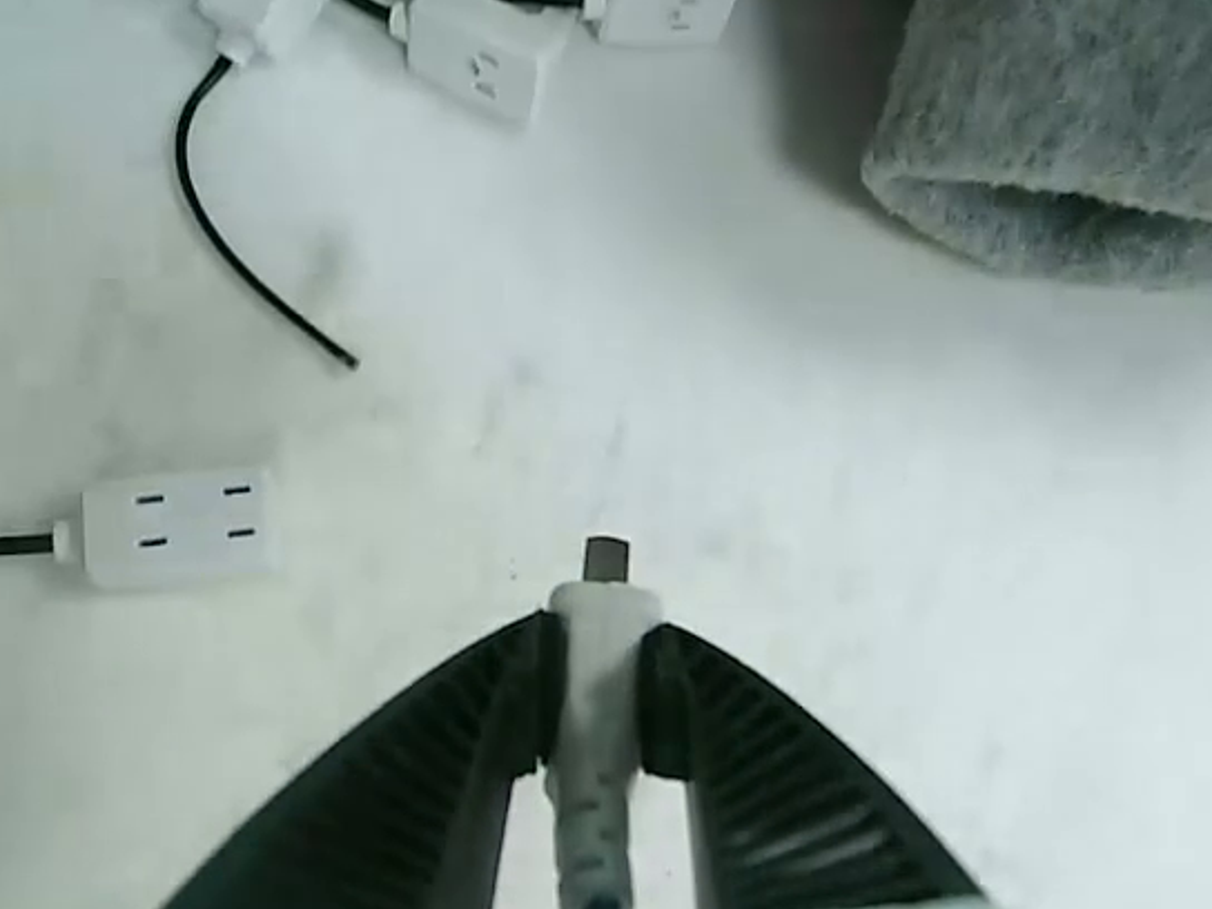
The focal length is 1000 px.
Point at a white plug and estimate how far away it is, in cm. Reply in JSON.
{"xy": [595, 705], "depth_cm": 13.0}
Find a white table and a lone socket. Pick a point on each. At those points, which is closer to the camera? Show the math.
White table: at (981, 515), depth ≈ 34.0 cm
Lone socket: at (177, 524), depth ≈ 27.3 cm
Depths: 27.3 < 34.0
Answer: lone socket
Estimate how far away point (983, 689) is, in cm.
32.2
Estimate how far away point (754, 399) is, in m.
0.333
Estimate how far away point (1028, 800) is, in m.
0.316
